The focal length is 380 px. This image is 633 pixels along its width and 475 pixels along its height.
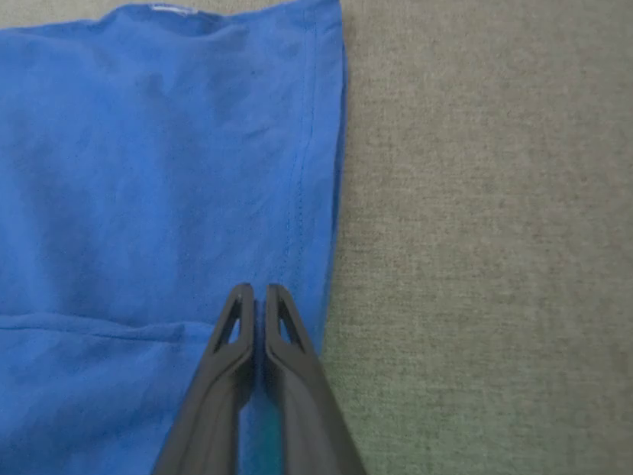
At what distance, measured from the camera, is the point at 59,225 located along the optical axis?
135 mm

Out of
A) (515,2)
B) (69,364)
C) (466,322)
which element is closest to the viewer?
(69,364)

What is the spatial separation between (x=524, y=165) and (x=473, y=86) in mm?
44

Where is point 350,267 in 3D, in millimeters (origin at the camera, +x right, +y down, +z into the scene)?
(12, 11, 138)

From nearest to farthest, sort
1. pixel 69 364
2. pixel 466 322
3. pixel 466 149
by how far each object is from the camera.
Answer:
pixel 69 364 → pixel 466 322 → pixel 466 149

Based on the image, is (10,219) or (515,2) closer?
(10,219)

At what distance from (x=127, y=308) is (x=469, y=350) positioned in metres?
0.115

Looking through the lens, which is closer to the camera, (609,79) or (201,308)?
(201,308)

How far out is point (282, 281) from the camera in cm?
12.6

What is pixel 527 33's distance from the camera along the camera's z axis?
0.192m

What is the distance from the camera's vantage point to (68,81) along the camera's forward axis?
0.565 feet

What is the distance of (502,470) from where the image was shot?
115 millimetres

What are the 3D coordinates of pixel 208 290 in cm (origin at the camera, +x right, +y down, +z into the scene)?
(-3.7, 1.8, 12.6)

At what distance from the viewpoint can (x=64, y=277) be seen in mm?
125

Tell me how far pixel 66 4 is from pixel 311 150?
215mm

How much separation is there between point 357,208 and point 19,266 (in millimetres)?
132

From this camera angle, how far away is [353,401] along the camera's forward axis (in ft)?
0.396

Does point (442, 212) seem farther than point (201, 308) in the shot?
Yes

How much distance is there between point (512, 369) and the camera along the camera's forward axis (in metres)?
0.126

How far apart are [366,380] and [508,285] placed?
59 millimetres

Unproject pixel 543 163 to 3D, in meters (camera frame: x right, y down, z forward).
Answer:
(0.087, -0.029, 0.158)

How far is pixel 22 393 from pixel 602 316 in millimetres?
187

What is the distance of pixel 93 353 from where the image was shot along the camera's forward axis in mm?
110
